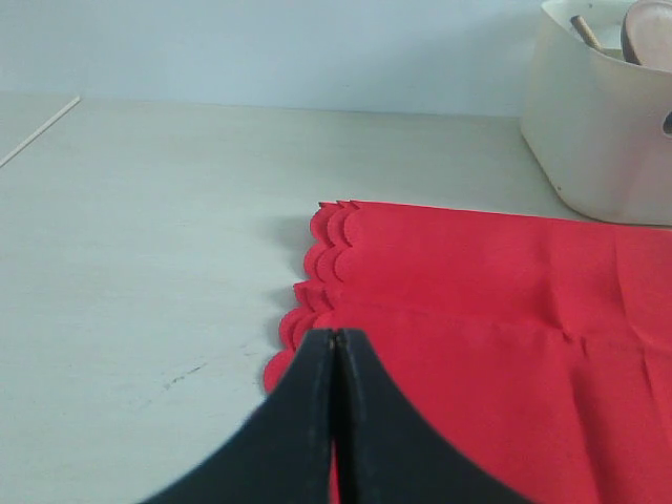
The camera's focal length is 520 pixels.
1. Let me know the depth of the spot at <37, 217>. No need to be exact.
Maybe 47 centimeters.
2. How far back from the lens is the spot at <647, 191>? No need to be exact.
Roughly 46 centimeters.
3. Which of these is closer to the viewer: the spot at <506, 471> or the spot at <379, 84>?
Closer: the spot at <506, 471>
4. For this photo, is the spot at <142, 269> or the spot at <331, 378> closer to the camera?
The spot at <331, 378> is closest.
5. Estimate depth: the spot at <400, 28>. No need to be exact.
Maybe 61 centimeters.
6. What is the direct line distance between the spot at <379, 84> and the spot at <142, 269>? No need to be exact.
It comes to 38 centimeters.
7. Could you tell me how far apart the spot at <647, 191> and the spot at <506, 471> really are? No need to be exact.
I'd say 30 centimeters.
